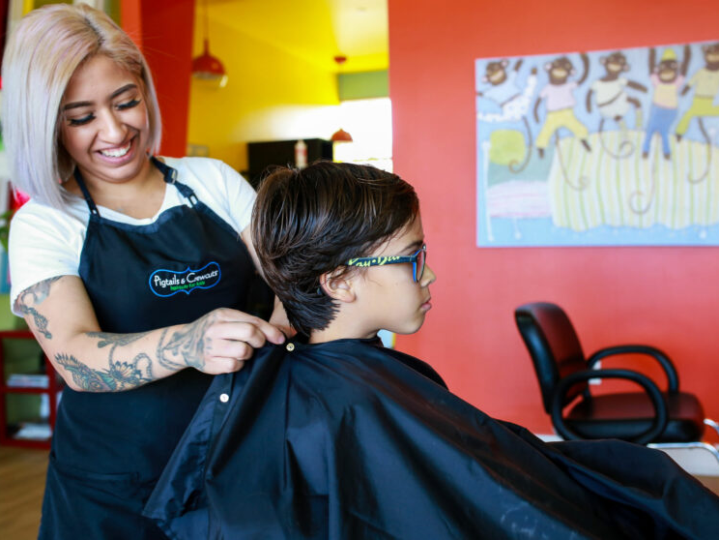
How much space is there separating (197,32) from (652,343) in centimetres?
481

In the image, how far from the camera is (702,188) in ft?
9.26

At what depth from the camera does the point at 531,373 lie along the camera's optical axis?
10.3 ft

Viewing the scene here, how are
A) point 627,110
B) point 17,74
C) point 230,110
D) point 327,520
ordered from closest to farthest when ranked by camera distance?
point 327,520, point 17,74, point 627,110, point 230,110

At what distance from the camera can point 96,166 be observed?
125 cm

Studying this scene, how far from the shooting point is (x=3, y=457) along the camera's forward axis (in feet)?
11.5

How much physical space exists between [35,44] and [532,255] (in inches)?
96.7

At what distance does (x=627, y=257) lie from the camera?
297 cm

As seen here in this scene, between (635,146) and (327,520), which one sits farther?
(635,146)

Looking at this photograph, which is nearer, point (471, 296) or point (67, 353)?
point (67, 353)

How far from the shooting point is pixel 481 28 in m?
3.05

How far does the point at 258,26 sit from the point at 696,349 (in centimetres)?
519

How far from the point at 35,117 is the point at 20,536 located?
2168mm

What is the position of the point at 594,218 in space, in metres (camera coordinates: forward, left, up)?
(2.97, -1.12, 0.25)

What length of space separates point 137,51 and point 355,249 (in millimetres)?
621

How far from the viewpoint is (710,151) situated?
2804mm

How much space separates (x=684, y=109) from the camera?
282 centimetres

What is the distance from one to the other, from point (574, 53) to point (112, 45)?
7.68 ft

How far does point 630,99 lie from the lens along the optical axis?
9.43 feet

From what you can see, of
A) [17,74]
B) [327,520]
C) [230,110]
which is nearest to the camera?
[327,520]

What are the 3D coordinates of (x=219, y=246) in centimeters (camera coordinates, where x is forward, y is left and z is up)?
(134, 30, 5)

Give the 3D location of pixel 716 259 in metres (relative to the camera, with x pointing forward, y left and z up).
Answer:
(2.86, -1.64, 0.05)

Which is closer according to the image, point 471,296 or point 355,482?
point 355,482
